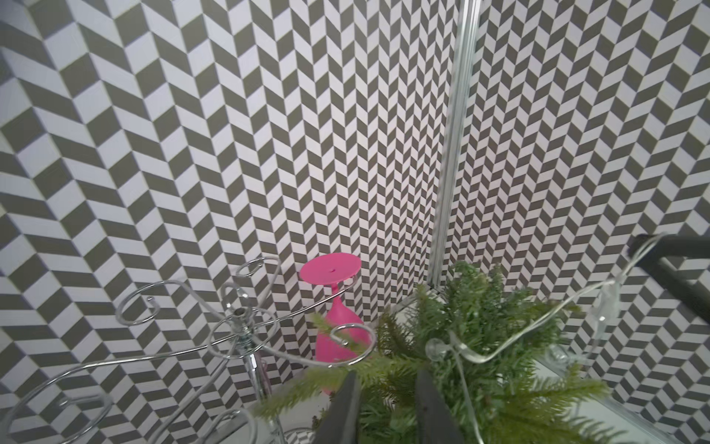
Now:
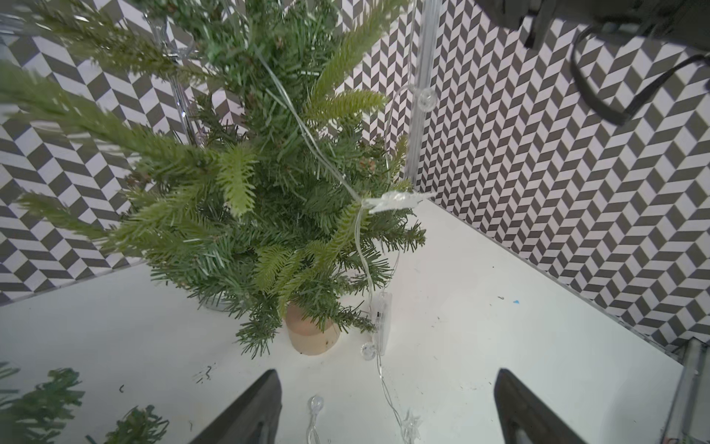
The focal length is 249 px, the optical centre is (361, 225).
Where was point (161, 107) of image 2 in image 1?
[200, 304]
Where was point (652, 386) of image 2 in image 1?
out of view
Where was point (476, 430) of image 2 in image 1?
out of view
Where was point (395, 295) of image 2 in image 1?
out of view
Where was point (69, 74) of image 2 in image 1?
[102, 309]
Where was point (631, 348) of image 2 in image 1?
out of view
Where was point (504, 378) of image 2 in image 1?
on the gripper
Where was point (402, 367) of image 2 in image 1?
out of view
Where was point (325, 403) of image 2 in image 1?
out of view
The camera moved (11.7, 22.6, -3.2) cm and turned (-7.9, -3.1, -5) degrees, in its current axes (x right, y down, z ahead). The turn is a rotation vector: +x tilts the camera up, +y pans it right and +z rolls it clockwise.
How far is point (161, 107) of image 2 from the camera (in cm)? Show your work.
Match in image 1: (200, 304)
Lens distortion: small, but non-square pixels can throw off triangulation
Depth ≈ 42.5 cm
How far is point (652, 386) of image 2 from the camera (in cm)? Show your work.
Match in image 1: out of view, so can't triangulate
Depth ≈ 35.7 cm
